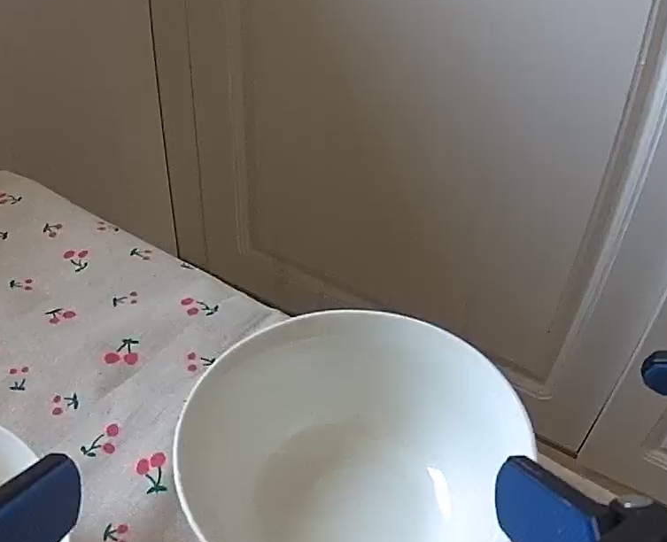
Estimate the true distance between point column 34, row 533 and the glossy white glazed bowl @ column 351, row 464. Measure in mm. 137
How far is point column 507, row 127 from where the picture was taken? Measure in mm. 588
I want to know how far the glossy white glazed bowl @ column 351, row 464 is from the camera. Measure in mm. 230
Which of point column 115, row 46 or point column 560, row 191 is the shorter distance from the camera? point column 560, row 191
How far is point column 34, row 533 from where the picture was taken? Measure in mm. 110
